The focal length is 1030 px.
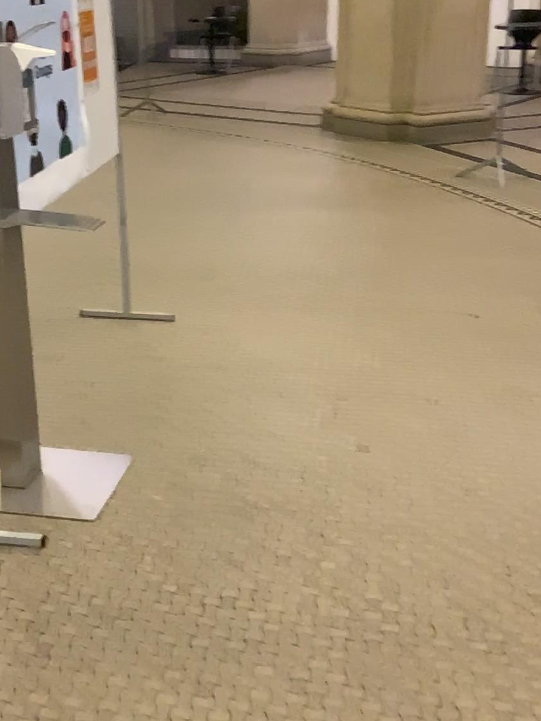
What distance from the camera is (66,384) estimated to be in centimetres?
377

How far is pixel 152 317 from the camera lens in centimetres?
440

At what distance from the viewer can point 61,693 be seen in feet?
7.33

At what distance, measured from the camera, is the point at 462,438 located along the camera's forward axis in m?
3.38

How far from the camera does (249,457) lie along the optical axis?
3260 millimetres

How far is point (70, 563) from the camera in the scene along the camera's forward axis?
2696 mm

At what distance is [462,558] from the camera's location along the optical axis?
274cm

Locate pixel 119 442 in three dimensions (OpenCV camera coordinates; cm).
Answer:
(-49, 27, 335)

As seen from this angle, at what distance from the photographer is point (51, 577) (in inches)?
104

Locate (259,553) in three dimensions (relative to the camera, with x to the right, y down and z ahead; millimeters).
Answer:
(-31, 511, 2756)

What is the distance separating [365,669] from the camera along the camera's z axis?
233 centimetres

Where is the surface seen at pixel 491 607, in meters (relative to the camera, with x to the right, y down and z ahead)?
(0.53, 0.59, 2.55)

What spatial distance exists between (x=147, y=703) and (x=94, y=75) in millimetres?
2511

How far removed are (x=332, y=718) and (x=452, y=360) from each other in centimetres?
202
